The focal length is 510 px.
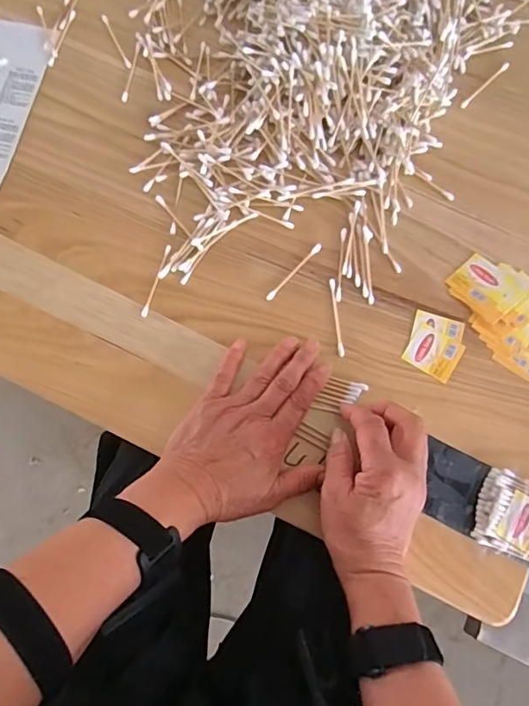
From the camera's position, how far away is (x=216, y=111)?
493 millimetres

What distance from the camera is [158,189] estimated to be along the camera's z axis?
0.482 meters

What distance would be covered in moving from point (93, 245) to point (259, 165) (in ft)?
0.551

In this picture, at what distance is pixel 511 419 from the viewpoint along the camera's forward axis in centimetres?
43.5

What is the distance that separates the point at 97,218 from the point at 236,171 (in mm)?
135

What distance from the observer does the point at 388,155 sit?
1.591 feet

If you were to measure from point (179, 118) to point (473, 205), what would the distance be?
0.291m

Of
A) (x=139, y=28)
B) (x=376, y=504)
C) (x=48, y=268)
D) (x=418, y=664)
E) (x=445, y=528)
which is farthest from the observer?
(x=139, y=28)

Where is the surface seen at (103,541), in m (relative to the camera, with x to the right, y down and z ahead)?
(-0.098, 0.115, 0.307)

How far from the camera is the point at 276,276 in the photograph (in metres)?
0.462

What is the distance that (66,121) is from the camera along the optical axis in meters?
0.503

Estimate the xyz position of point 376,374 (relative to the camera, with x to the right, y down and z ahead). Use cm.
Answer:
(9.6, 1.9, 44.2)

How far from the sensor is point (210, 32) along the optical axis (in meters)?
0.532

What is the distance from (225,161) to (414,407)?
279 mm

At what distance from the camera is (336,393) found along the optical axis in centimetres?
43.1

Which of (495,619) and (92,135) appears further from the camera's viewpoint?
(92,135)

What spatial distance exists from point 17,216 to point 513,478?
48.5 centimetres

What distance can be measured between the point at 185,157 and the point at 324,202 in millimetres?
138

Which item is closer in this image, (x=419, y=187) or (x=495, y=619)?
(x=495, y=619)

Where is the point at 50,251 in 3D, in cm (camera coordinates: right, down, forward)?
(-19.2, -9.0, 46.0)

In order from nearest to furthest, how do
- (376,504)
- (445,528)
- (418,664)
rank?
1. (418,664)
2. (376,504)
3. (445,528)

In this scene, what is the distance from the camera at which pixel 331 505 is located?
0.366 meters

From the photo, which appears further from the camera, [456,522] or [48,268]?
[48,268]
